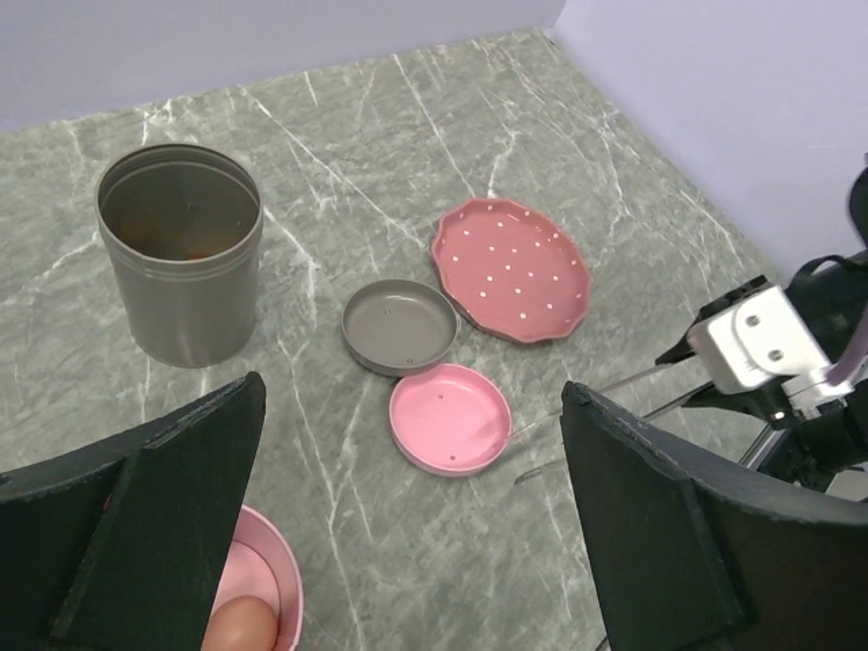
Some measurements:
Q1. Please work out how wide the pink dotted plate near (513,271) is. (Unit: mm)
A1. 194mm

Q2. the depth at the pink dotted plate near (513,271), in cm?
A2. 61.7cm

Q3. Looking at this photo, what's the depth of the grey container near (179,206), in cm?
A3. 42.0cm

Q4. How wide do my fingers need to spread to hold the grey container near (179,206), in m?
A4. 0.103m

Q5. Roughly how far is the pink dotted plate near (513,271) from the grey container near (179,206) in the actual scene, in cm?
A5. 35.6cm

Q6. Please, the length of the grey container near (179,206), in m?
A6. 0.178m

